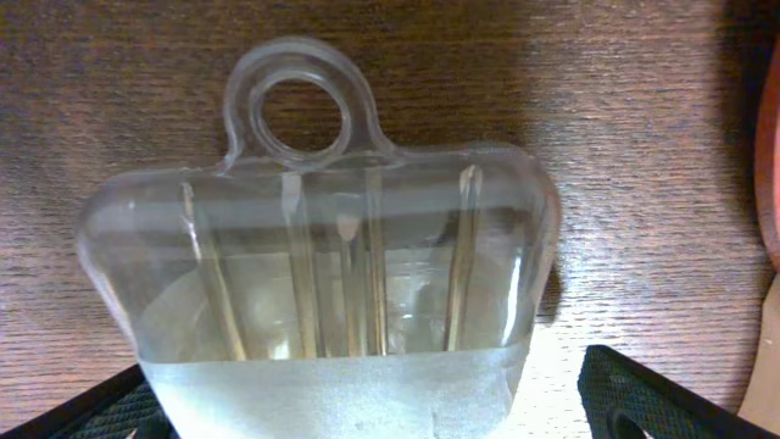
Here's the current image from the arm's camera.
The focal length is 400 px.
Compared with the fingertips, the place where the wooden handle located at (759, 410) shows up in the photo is lower.
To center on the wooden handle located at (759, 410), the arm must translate right.
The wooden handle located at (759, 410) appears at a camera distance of 120 mm.
